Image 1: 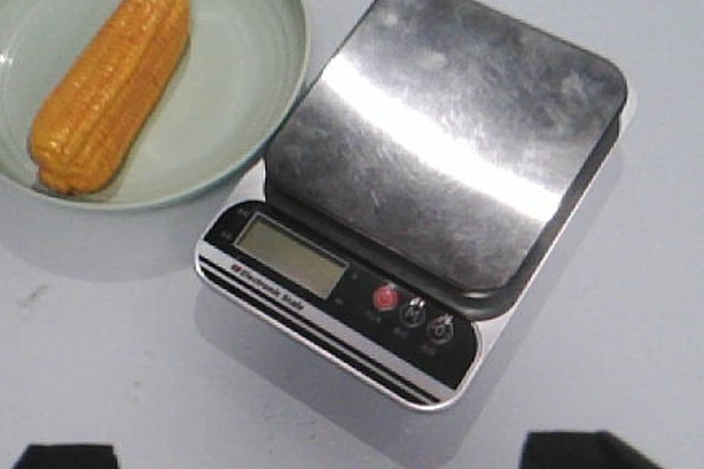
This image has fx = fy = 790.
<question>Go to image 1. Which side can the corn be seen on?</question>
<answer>left</answer>
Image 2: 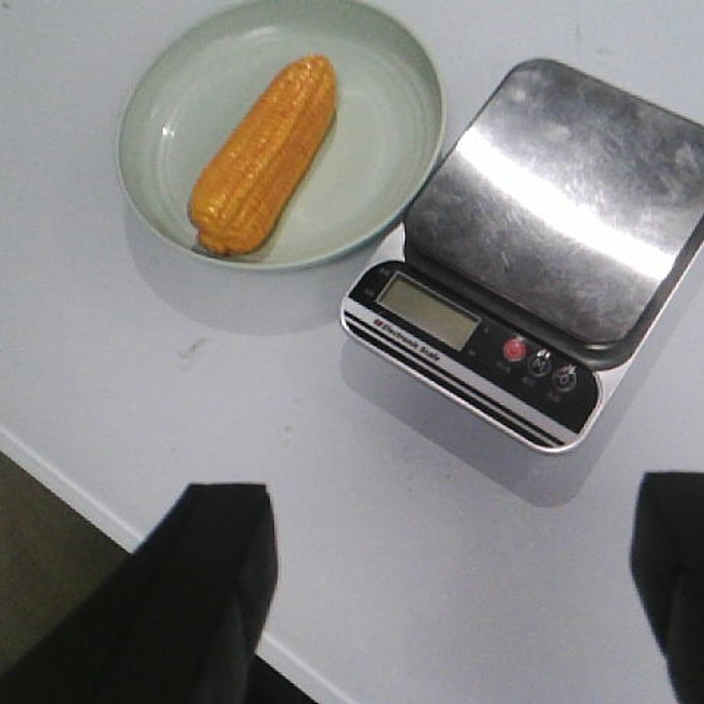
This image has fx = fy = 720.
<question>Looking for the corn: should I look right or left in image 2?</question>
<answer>left</answer>
